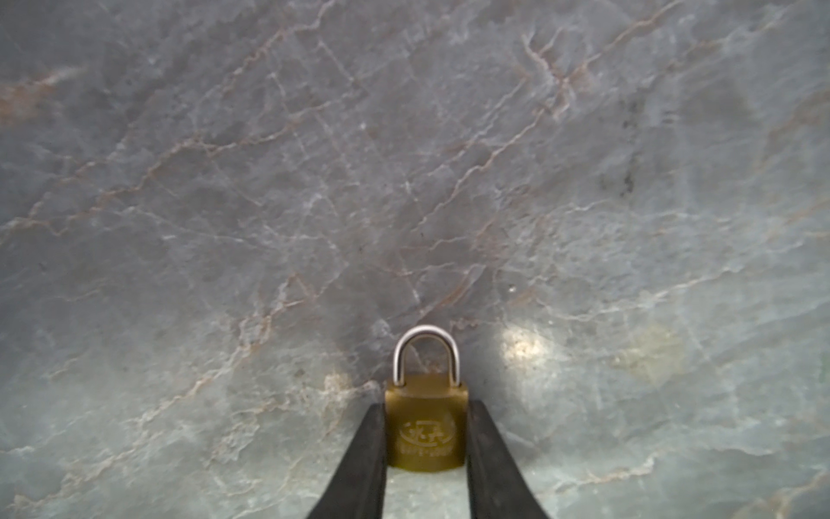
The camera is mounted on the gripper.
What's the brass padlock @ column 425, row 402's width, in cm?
2.5 centimeters.
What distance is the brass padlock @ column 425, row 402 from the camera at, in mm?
88 millimeters.
